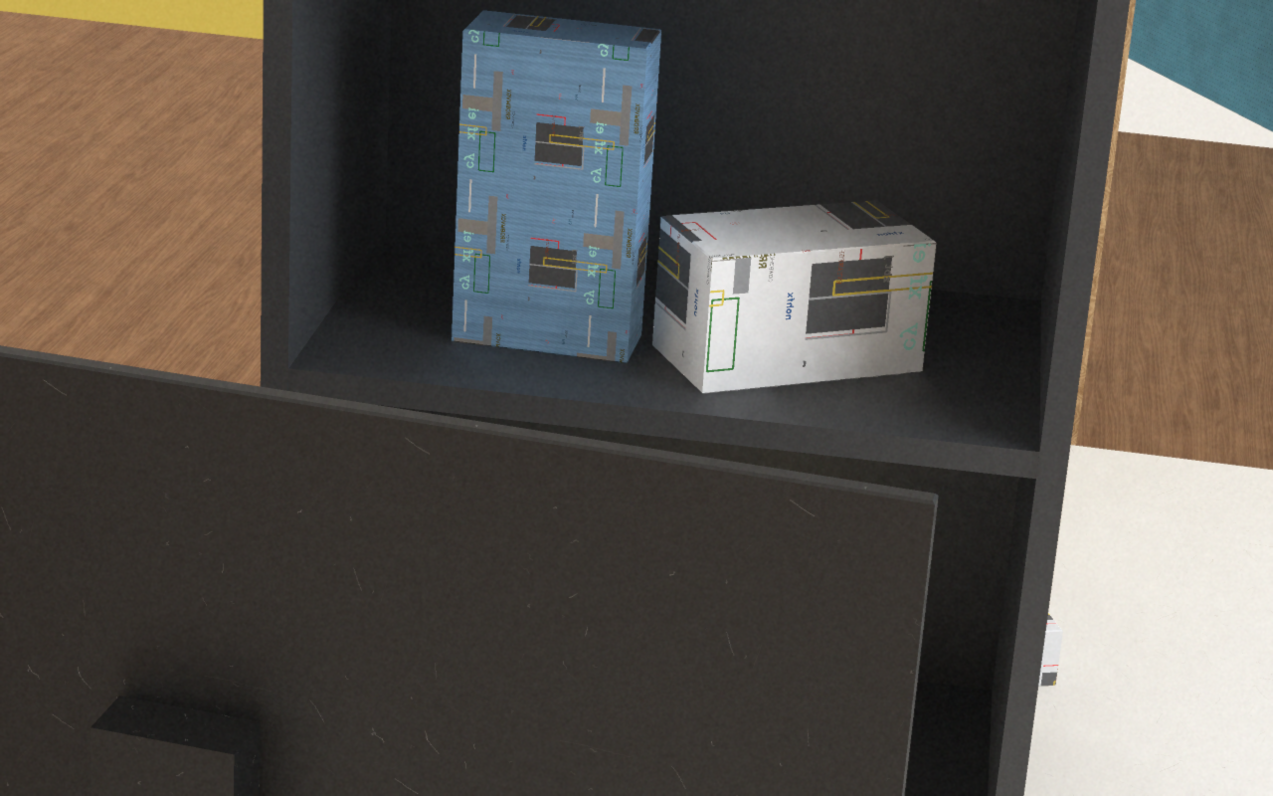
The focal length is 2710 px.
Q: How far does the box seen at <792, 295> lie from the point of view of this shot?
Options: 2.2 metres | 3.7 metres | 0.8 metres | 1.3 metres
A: 1.3 metres
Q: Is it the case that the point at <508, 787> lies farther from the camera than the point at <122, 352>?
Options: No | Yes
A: No
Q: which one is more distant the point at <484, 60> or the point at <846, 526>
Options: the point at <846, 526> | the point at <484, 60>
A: the point at <484, 60>
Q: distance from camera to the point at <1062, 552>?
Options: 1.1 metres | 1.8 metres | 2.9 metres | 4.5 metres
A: 1.8 metres
